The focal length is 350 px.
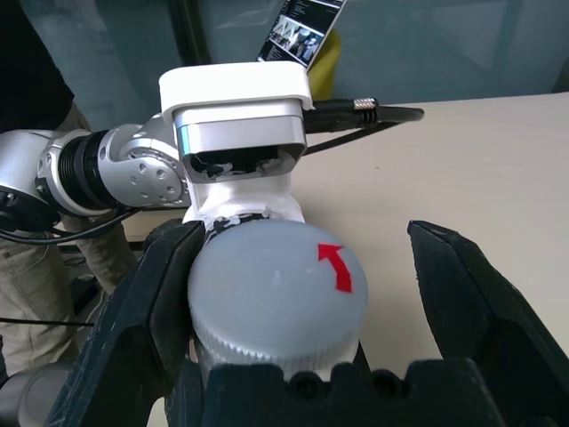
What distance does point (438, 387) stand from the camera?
5.7cm

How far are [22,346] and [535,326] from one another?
78.2 cm

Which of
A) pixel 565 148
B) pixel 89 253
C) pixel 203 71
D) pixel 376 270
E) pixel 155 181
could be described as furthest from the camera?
pixel 89 253

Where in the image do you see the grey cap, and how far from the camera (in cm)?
[276,285], 9.0 cm

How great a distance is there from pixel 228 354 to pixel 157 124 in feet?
0.517

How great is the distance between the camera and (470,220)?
1.178 feet

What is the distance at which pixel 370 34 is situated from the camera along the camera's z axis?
879mm

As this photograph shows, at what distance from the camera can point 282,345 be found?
0.258 ft

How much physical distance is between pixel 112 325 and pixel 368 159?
437mm

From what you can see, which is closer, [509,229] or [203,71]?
[203,71]

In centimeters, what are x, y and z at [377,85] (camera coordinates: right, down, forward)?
(27.1, -35.0, 96.4)

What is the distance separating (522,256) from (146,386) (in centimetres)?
34.2

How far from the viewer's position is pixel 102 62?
37.77 inches

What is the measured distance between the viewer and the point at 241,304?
0.284 feet

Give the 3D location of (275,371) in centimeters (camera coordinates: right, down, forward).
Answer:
(-0.1, 2.8, 6.2)

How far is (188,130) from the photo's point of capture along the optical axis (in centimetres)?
11.5

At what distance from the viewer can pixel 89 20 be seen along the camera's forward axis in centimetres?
89.4

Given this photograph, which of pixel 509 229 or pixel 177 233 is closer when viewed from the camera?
pixel 177 233
